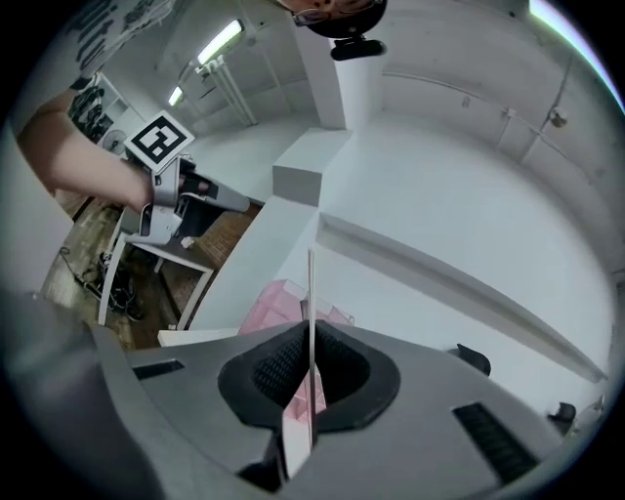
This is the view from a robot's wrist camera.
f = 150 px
**Give the 3D distance separating the point at (269, 157) and the point at (216, 299). Give it in centimeters. Leave out the unit.**
143.4

**Please determine how far apart the point at (335, 246) and the point at (352, 237) are. Give it in centimeters. Leave out the unit.**
12.5

**Along the viewing direction, how far away is the point at (421, 202)? Give it in centimeters. Leave out the unit.**
76.0

**Say how far the point at (421, 202) is from the point at (419, 236). Give it in centimeters. Leave out the unit.**
24.4

**how far away is the point at (269, 157) from the camera in this shot
Give it in centimeters. Leave out the unit.**
140.5

**does the point at (243, 281) sit closer to the lens than the point at (352, 237) does
Return a boolean.**
True

**Is the distance from the camera to the point at (335, 246) smaller than the distance from the camera to the point at (419, 236)? Return a boolean.**
False

